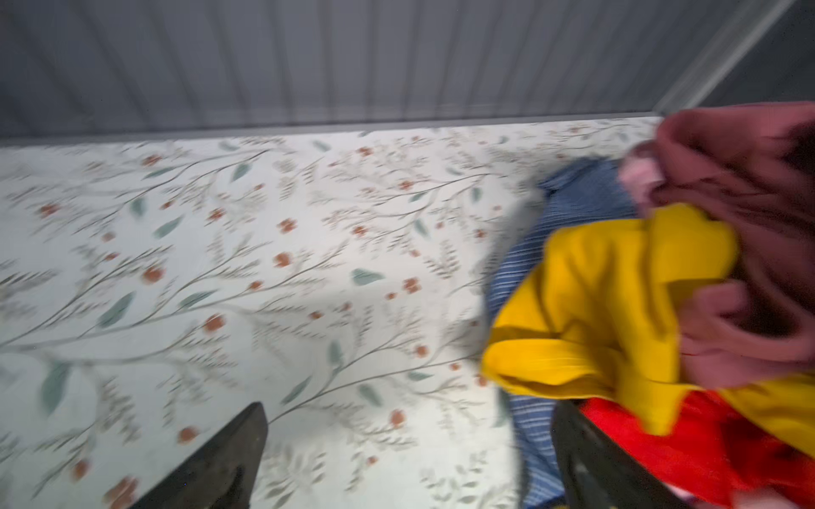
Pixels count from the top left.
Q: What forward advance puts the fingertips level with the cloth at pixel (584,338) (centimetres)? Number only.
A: 10.7
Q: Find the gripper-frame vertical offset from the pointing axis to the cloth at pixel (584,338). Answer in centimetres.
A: down: 6.6
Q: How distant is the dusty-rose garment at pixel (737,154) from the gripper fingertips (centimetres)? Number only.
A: 28.5
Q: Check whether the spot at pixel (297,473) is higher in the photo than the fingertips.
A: no
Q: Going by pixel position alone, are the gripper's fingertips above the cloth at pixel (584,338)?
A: no
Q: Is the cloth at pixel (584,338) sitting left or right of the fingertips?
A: right
